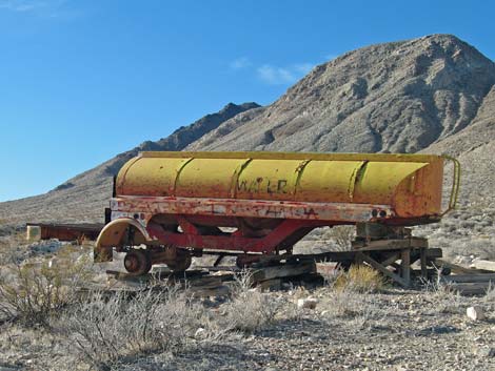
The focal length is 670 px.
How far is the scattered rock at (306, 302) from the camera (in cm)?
894.5
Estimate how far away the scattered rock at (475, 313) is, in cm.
822.7
